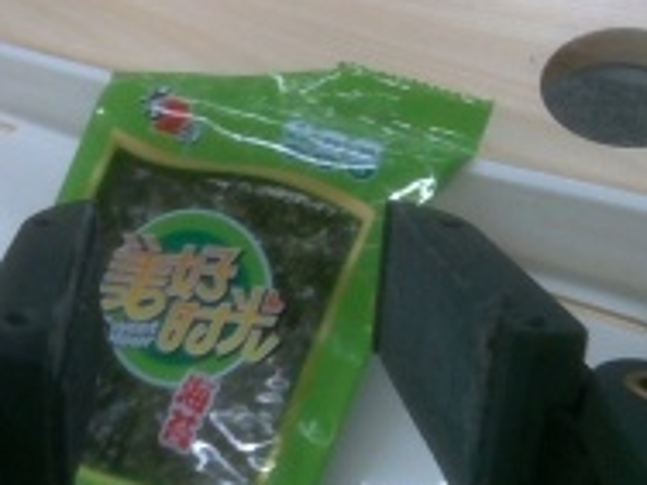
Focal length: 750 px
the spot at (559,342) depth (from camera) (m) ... 0.076
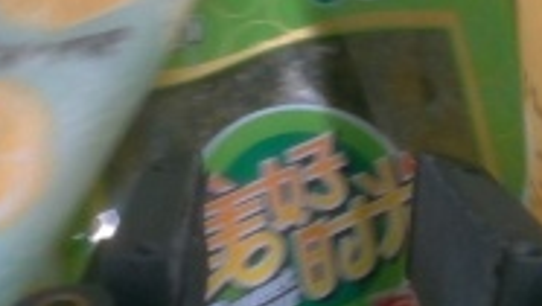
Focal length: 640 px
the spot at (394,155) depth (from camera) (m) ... 0.148
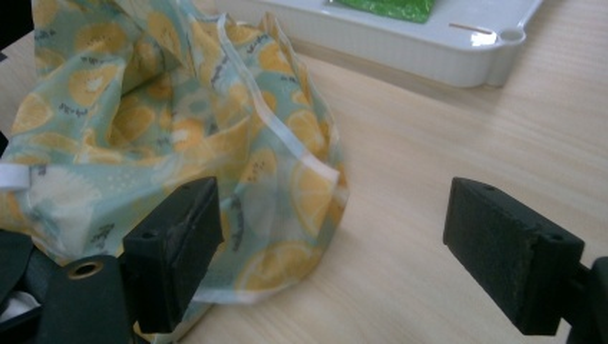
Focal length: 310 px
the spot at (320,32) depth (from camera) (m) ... 0.279
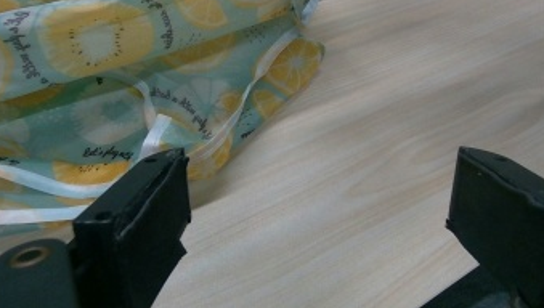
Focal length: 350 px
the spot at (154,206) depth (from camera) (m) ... 0.078
